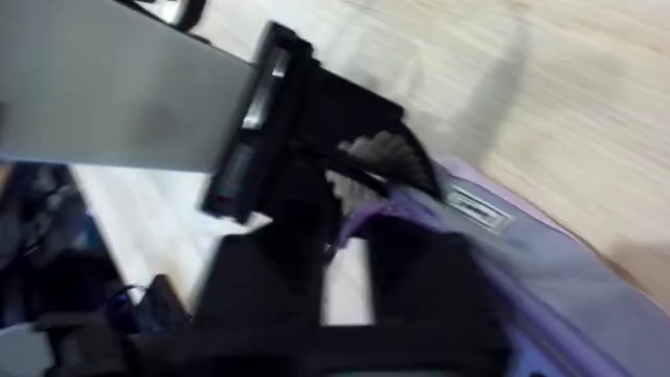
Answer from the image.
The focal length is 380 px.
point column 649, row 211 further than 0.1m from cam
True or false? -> true
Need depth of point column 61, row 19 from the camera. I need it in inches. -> 4.4in, roughly.
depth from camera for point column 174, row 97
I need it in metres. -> It's about 0.148m away.
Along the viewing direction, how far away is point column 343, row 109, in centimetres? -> Roughly 19.7cm from the viewpoint.
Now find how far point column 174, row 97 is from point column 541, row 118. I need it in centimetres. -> ~23.4cm
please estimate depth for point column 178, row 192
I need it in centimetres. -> Depth: 48.9cm.
